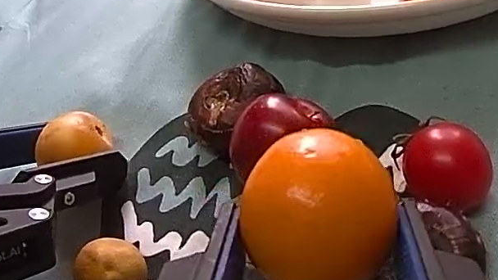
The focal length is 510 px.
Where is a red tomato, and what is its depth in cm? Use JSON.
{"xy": [445, 160], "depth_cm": 15.7}
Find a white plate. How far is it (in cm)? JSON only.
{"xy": [359, 11], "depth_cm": 20.3}
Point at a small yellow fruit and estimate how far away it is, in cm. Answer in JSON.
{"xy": [108, 270], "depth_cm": 15.6}
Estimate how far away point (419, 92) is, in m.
0.209
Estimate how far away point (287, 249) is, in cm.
10.4
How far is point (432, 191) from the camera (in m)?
0.157
